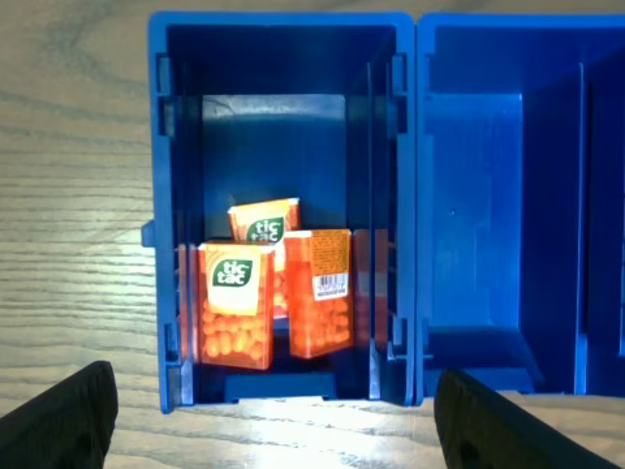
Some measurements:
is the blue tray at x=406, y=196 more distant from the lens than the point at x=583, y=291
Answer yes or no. no
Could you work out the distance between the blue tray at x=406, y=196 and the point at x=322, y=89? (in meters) 0.097 meters
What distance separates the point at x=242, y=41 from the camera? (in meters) 0.165 meters
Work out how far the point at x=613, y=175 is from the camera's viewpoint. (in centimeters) 19.4 centimeters
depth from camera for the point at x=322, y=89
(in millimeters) 230 millimeters
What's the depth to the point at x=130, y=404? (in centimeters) 23.2 centimeters
